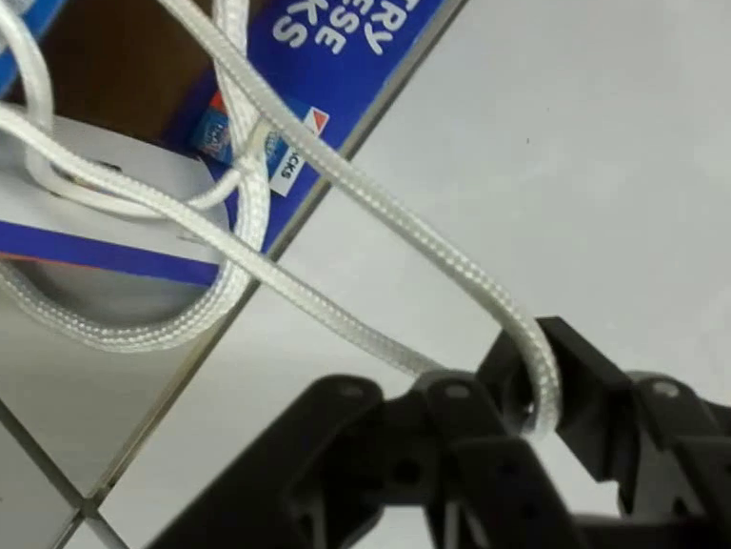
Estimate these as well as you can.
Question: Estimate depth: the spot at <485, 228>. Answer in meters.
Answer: 0.311 m.

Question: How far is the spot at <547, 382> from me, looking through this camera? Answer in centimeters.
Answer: 14.8 cm.

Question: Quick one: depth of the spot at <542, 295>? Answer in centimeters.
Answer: 29.6 cm.

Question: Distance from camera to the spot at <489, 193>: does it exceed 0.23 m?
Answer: Yes.

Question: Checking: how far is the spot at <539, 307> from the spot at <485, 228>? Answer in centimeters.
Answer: 4.3 cm.

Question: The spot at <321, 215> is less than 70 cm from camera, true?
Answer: Yes.

